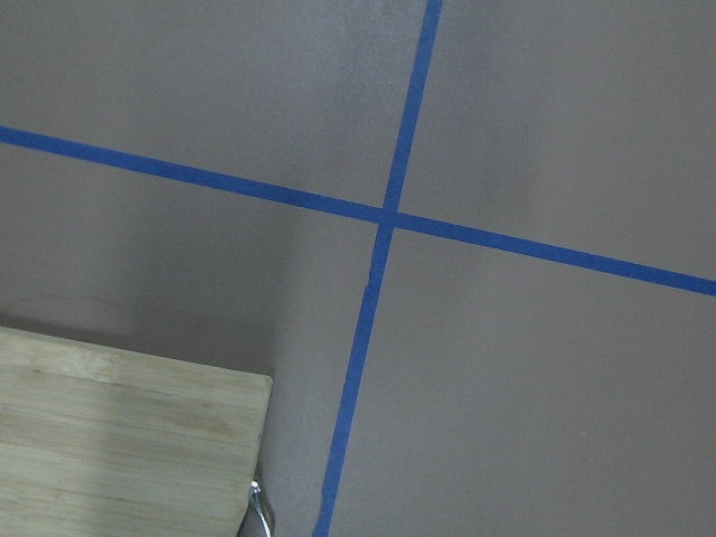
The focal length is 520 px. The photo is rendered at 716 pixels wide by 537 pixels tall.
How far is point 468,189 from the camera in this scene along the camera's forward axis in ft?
1.116

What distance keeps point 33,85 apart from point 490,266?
0.315 metres

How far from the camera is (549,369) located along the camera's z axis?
13.52 inches

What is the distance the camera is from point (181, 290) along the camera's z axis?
1.082 feet

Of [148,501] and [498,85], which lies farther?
[498,85]

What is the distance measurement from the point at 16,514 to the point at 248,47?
0.318 m

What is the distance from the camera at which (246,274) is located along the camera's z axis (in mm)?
332

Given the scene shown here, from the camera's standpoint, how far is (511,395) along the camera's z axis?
34.2cm

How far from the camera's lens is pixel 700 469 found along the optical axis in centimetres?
34.9

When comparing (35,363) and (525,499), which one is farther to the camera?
(525,499)

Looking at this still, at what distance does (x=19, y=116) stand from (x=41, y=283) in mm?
106

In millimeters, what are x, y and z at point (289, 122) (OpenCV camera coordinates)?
(-45, -93, 334)

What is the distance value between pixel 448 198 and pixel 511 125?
2.54 inches

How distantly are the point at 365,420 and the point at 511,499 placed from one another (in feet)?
0.366

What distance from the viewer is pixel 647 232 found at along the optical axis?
13.66 inches

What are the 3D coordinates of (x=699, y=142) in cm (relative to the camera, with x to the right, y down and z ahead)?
(23.2, -8.4, 34.9)

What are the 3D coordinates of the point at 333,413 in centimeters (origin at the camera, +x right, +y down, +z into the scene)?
(-1.6, 9.5, 33.6)

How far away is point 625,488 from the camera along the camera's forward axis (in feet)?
1.136

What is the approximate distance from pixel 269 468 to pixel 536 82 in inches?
12.12

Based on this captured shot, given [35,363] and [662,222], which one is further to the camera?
[662,222]

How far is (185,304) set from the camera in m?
0.330
